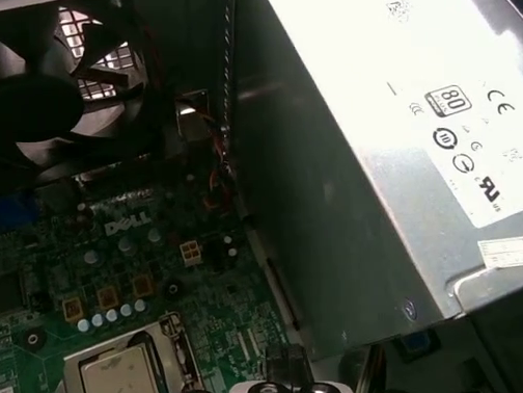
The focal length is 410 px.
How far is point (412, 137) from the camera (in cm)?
10.9
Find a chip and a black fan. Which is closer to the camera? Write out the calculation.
Chip: pixel (6, 287), depth: about 21.8 cm
Black fan: pixel (16, 126), depth: about 15.6 cm
Depths: 15.6 < 21.8
Closer to the camera: black fan
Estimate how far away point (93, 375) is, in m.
0.201
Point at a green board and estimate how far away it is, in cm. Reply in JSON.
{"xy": [225, 306], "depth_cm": 22.6}
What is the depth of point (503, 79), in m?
0.120
